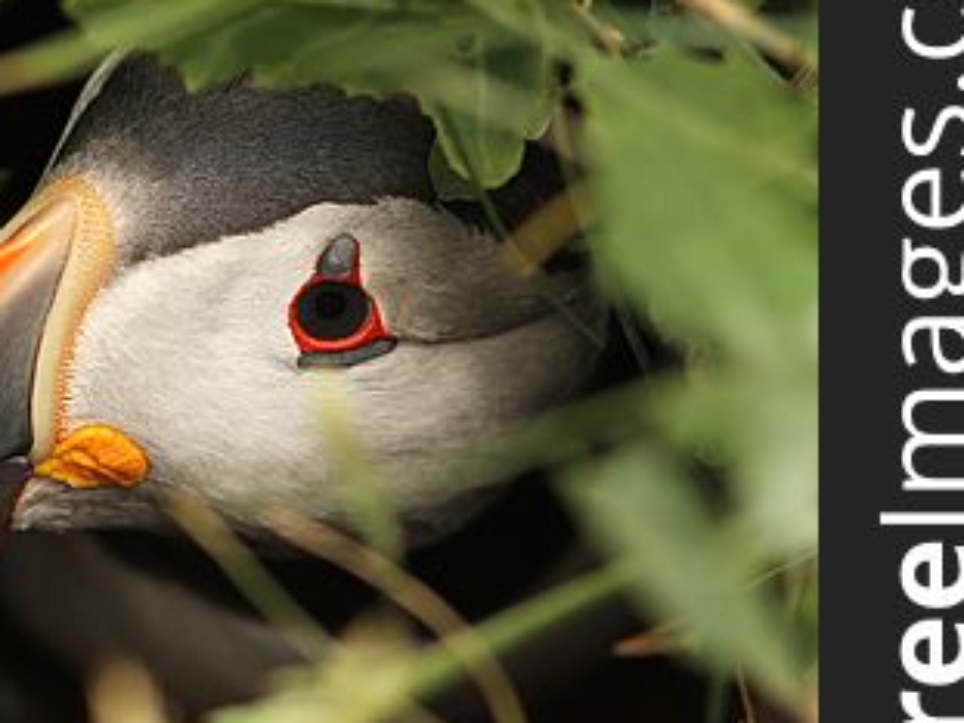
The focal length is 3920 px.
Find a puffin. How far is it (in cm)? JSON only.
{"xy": [203, 373], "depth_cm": 38.8}
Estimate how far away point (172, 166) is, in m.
0.395
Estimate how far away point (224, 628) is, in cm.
46.7
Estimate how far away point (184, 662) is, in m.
0.476
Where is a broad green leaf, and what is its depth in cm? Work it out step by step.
Pixel: (720, 265)
Edges: (671, 54), (788, 550)
Size in the image = sqrt((788 - 671)**2 + (550 - 54)**2) = 510 px
Physical size ~ 3.8 cm
Depth = focal length * physical size / size in the image = 3920 * 3.8 / 510 = 29.2 cm
